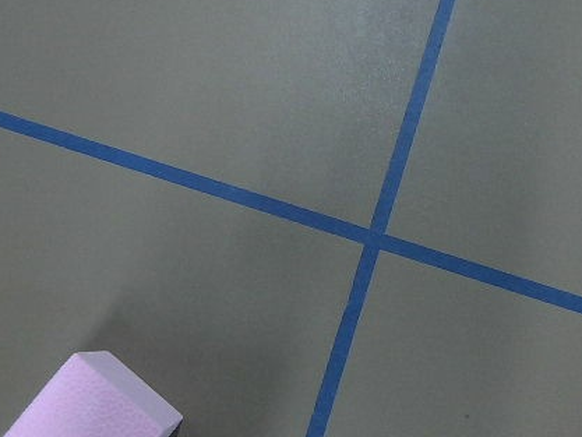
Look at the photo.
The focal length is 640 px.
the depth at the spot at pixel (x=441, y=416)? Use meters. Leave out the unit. 0.384
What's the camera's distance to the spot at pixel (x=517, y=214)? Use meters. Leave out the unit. 0.408
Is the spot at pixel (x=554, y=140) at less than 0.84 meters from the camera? Yes.
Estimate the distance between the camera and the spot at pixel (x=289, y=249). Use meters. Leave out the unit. 0.403
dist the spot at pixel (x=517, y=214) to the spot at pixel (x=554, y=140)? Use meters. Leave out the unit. 0.057
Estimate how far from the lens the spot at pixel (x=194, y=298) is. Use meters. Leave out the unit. 0.397
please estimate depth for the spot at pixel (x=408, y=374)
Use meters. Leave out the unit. 0.389
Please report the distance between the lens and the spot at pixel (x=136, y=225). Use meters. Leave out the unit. 0.406
